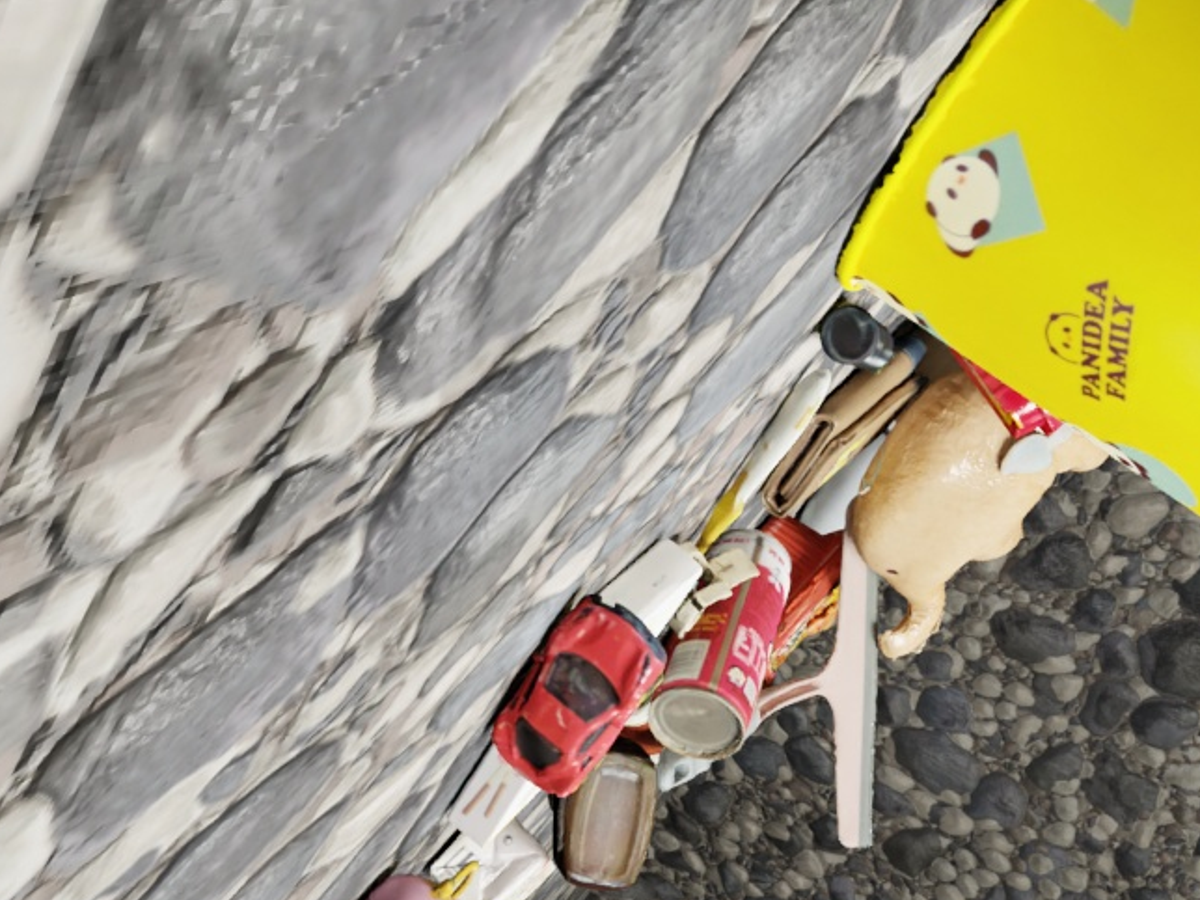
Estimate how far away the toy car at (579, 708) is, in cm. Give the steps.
Edges: (632, 615), (519, 774)
Physical span ~ 8.3 cm
Span in pixels = sqrt((632 - 519)**2 + (774 - 615)**2) = 195 px
Focal length ~ 1710 px
Depth = focal length * physical span / span in pixels = 1710 * 8.3 / 195 = 72.8 cm
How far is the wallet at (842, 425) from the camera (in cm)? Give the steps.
Edges: (763, 506), (926, 343)
Physical span ~ 13.7 cm
Span in pixels = sqrt((926 - 763)**2 + (506 - 343)**2) = 231 px
Depth = focal length * physical span / span in pixels = 1710 * 13.7 / 231 = 101.4 cm
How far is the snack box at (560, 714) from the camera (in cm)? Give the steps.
Edges: (681, 542), (478, 845)
Physical span ~ 17.2 cm
Span in pixels = sqrt((681 - 478)**2 + (845 - 542)**2) = 365 px
Depth = focal length * physical span / span in pixels = 1710 * 17.2 / 365 = 80.6 cm
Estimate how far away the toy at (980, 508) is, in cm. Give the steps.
Edges: (1090, 436), (880, 651)
Physical span ~ 18.9 cm
Span in pixels = sqrt((1090 - 880)**2 + (651 - 436)**2) = 301 px
Depth = focal length * physical span / span in pixels = 1710 * 18.9 / 301 = 107.4 cm
